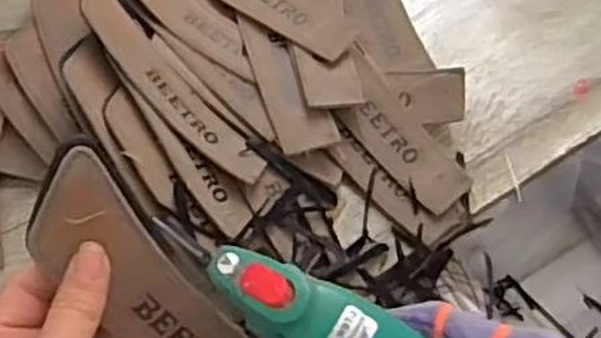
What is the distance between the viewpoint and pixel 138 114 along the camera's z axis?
48.6 cm

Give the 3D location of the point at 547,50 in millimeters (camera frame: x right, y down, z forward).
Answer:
(180, -87, 594)

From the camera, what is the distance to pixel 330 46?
54.9cm

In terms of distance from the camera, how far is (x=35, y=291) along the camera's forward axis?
1.141 feet

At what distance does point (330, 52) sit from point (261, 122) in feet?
0.232

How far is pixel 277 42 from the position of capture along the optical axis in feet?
1.834

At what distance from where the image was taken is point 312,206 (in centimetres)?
51.6

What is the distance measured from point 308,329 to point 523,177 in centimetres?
26.8

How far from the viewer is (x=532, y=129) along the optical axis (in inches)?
22.40

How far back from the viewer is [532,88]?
1.904ft

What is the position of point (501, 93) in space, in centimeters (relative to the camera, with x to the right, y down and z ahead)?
(14.3, -5.3, 57.8)

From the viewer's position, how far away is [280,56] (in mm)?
553

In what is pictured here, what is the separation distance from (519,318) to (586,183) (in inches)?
7.75

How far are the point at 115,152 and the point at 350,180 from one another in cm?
15.6

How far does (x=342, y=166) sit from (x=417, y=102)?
7.2 cm

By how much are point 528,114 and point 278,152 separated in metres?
0.185

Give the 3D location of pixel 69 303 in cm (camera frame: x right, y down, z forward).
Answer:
(-9.7, 5.6, 33.6)

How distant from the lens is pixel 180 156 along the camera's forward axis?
488 millimetres
